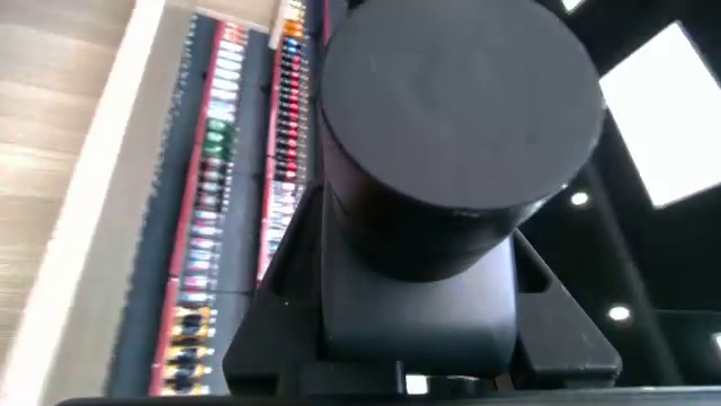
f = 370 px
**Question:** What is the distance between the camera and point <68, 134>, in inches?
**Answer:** 19.4 in

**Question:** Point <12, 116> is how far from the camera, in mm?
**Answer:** 478 mm

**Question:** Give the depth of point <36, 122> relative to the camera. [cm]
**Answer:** 48.5 cm

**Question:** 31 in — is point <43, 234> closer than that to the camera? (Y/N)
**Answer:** Y

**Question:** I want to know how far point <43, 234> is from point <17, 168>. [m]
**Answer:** 0.099 m

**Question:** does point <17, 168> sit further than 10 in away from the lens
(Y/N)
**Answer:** Y

